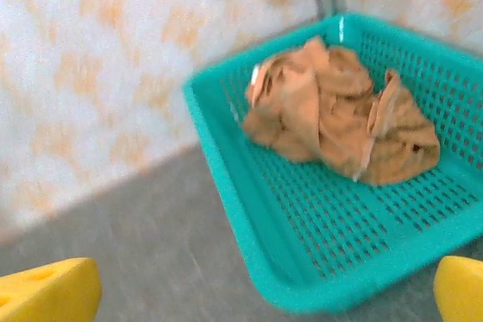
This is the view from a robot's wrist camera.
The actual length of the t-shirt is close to 23.4 centimeters.
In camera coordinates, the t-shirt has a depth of 37.4 centimeters.
